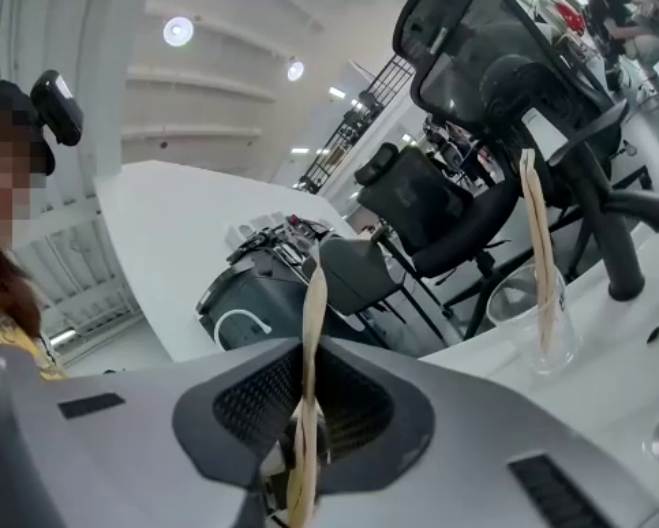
What's the depth to pixel (160, 165)?
A) 1769 cm B) 218 cm C) 438 cm D) 880 cm

B)

in the picture how much farther away pixel (249, 119) is than pixel (431, 209)
A) 372 cm B) 234 cm

A)

How far from the camera would you say pixel (324, 123) is?
A) 285 cm B) 532 cm

B)

Pixel (347, 334): more than 50 cm from the lens or not?
A) No B) Yes

B)

Which is farther out, pixel (233, 126) or pixel (405, 171)?
A) pixel (233, 126) B) pixel (405, 171)

A)

